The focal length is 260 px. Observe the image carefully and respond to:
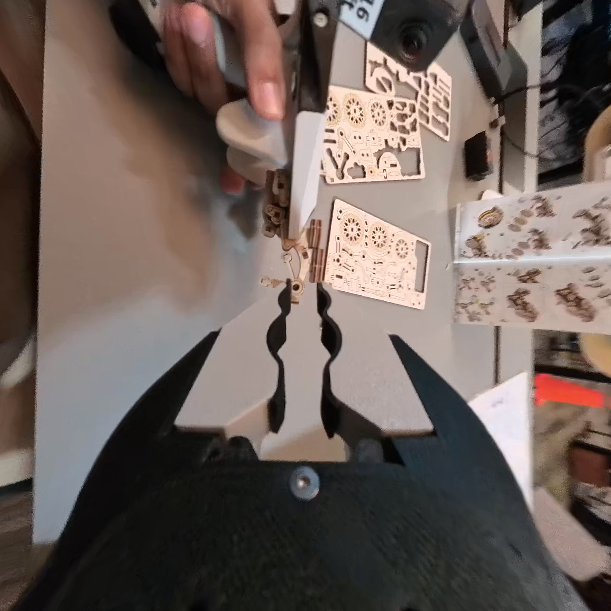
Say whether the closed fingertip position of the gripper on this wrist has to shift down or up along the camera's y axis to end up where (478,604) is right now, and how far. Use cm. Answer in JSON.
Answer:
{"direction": "down", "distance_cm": 5.8}

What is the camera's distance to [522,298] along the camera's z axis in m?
0.331

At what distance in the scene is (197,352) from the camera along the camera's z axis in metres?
0.086

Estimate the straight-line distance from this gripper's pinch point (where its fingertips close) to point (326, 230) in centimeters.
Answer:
12.3

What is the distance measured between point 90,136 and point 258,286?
141 mm

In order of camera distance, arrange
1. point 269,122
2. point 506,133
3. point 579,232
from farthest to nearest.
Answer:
point 506,133
point 579,232
point 269,122

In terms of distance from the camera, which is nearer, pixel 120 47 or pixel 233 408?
pixel 233 408

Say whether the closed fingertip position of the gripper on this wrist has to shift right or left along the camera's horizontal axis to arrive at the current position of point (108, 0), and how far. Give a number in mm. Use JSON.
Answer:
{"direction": "left", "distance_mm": 124}

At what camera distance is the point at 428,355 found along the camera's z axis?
349 millimetres

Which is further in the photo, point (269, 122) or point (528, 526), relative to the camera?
point (269, 122)

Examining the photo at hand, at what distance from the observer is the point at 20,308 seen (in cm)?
14.9

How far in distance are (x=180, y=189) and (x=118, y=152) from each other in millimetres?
40

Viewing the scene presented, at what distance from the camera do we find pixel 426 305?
1.134 ft

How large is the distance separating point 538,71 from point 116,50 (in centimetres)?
79.3

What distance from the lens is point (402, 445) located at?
6.0cm

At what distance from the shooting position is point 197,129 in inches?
7.49

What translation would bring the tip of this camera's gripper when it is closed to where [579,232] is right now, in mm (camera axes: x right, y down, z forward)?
(314, -69, 141)

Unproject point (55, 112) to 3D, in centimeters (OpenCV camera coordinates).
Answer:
(-14.5, -11.2, 14.9)

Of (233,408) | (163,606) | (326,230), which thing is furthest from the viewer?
(326,230)

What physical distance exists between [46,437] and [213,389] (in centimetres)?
15.6

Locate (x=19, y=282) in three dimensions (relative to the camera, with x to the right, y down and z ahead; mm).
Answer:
(-164, -13, 147)

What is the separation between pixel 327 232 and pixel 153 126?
0.158m

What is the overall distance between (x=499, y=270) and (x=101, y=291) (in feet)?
1.426

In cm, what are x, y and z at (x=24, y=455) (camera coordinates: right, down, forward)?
(-22.4, 11.9, 20.4)

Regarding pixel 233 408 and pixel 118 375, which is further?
pixel 118 375

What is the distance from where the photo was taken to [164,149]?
17.9 centimetres

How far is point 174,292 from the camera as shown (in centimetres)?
18.4
